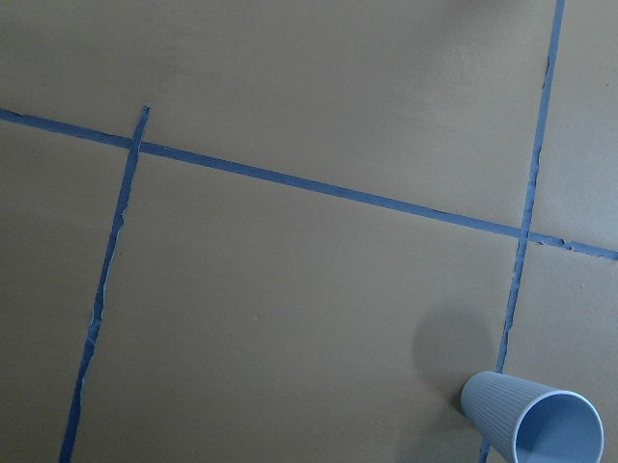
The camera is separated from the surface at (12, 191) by 15.3 inches.
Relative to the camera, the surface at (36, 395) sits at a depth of 15.3 inches.
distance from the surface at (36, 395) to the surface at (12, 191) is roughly 7.1 inches
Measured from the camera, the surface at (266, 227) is 16.9 inches away.
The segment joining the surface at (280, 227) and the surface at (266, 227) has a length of 0.5 inches.
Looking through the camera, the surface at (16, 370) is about 15.2 inches away.
